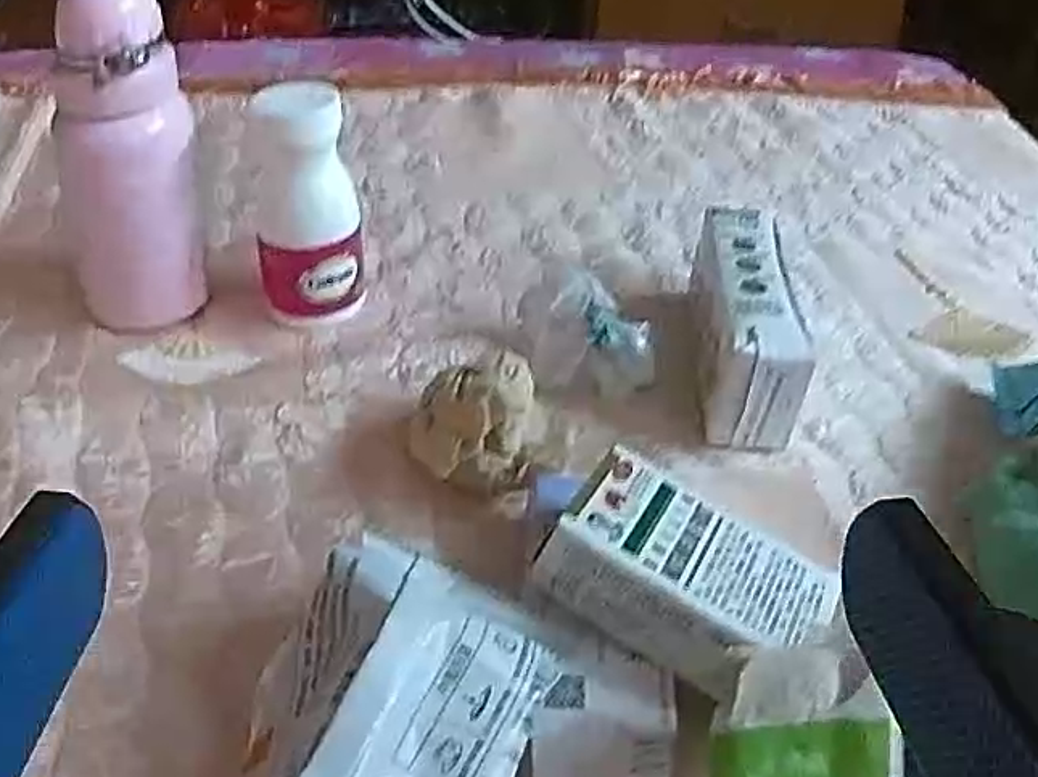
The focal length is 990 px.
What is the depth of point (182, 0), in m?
1.50
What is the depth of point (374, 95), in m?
0.71
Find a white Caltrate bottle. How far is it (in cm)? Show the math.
Location: (313, 266)
Edges: (295, 82), (318, 322)
Size in the image = √((318 − 295)² + (322 − 82)²) = 241 px
Real size ≈ 11.2 cm
Depth = focal length × real size / size in the image = 990 × 11.2 / 241 = 46.0 cm
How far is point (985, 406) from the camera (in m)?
0.42
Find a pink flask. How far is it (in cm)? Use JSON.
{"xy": [126, 121], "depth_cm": 41.2}
